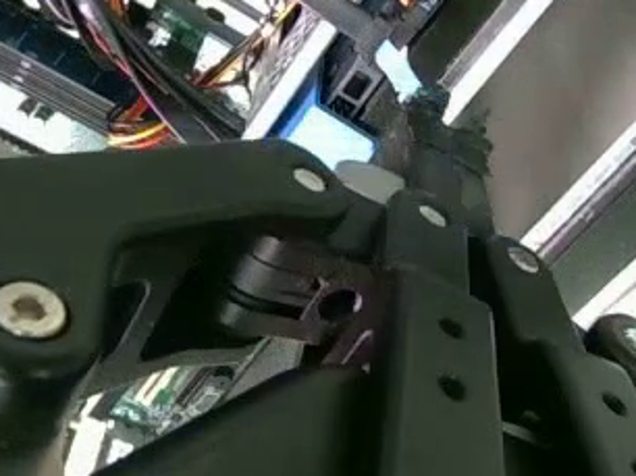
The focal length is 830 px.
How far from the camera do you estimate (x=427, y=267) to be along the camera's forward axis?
0.362 ft

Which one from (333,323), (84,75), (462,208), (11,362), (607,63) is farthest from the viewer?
(84,75)

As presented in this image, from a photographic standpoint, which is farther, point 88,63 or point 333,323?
point 88,63

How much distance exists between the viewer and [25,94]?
371 millimetres

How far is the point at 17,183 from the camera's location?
0.086 metres

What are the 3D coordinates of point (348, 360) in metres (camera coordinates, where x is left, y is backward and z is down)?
(-0.004, -0.095, 0.014)

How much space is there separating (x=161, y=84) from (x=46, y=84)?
8.7 cm

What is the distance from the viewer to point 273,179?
11.2 centimetres

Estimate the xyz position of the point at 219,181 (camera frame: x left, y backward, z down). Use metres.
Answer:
(0.012, -0.104, -0.007)

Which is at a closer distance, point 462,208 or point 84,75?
point 462,208

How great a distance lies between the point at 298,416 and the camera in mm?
80

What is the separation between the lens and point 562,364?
0.317 ft

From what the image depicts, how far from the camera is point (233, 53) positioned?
0.309 m

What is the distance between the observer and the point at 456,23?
209 mm

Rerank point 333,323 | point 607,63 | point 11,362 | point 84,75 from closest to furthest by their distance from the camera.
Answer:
point 11,362
point 333,323
point 607,63
point 84,75

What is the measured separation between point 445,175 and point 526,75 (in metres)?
0.208

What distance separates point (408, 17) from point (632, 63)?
0.323 feet

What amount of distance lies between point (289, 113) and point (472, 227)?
11.0 cm

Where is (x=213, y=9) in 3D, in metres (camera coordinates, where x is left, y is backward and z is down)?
(0.045, -0.358, -0.099)

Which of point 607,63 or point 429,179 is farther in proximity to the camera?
point 607,63

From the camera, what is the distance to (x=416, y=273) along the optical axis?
0.097 meters

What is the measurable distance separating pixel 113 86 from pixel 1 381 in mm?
297

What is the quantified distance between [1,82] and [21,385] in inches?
13.21
